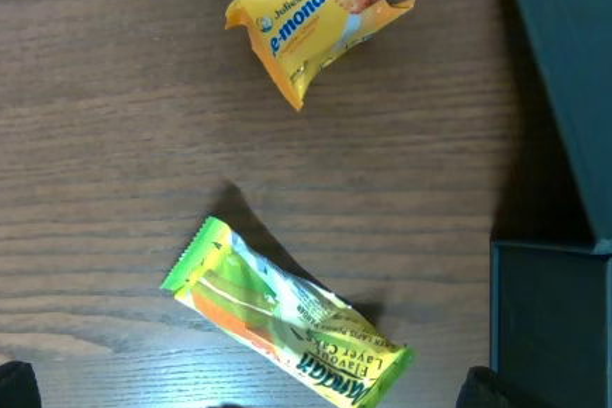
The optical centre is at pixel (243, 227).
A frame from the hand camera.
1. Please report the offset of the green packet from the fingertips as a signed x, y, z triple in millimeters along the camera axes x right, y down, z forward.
(23, 11, 130)
